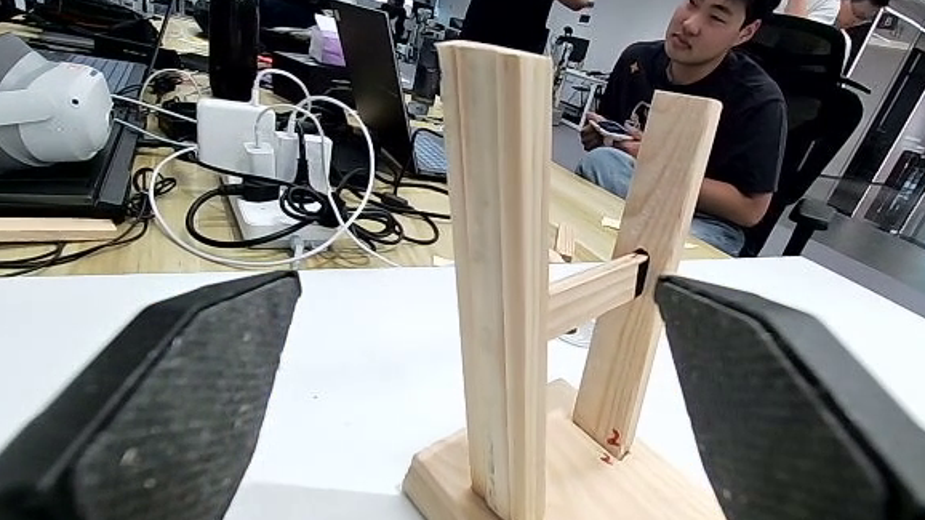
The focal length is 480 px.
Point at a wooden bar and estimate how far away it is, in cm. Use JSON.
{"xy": [498, 92], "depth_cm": 13.6}
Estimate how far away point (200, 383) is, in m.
0.066
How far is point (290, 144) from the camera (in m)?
0.508
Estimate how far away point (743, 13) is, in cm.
98.0
